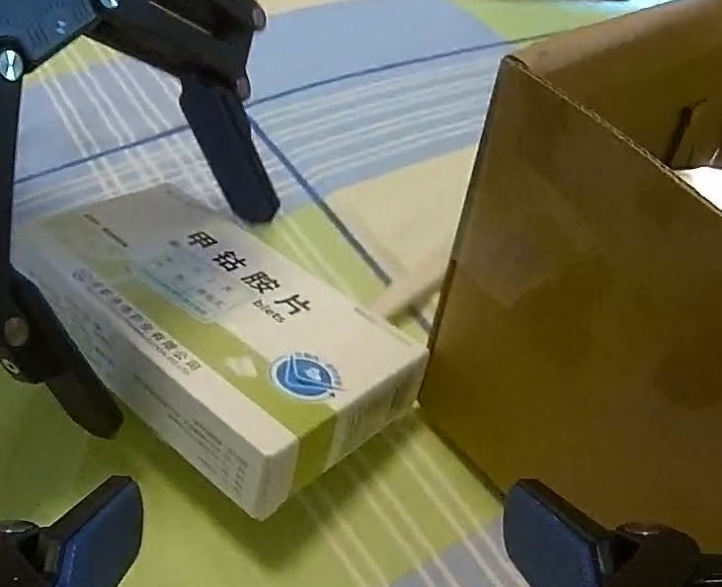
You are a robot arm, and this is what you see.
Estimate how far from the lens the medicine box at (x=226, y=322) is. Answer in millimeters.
about 200 millimeters
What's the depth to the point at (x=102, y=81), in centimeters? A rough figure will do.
about 34 centimeters
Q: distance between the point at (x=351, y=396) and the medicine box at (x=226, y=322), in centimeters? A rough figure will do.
about 4 centimeters
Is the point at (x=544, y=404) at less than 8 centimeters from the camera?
no
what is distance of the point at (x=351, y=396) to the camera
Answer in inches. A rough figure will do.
about 7 inches
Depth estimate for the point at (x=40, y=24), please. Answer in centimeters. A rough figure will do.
about 14 centimeters
